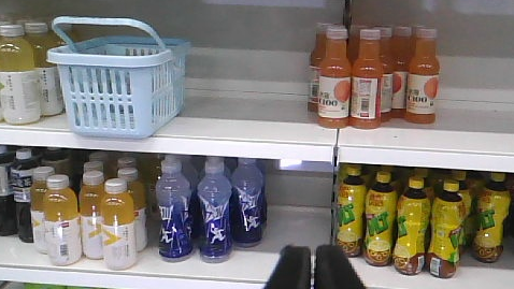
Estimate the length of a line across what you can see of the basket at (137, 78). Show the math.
Real size ≈ 24.2 cm
Edges: (59, 74), (183, 81)
Apparent size = √((183 − 59)² + (81 − 74)²) = 124 px
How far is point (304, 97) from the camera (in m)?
1.296
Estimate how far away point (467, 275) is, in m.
1.117
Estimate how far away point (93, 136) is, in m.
0.980
